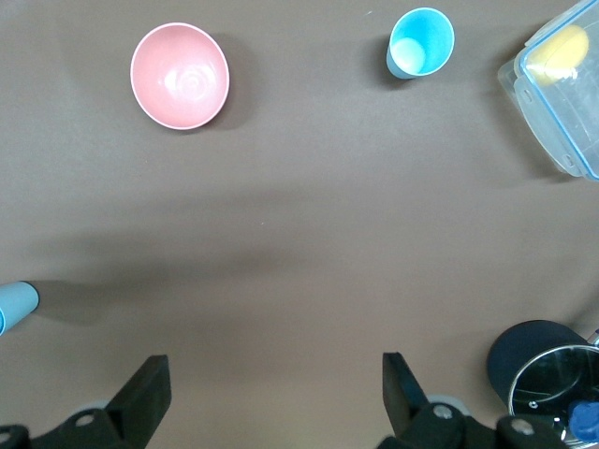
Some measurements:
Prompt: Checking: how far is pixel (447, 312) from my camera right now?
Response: ~59.1 cm.

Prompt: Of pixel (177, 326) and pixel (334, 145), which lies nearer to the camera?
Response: Pixel (334, 145).

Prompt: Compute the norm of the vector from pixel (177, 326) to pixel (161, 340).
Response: ~4.2 cm.

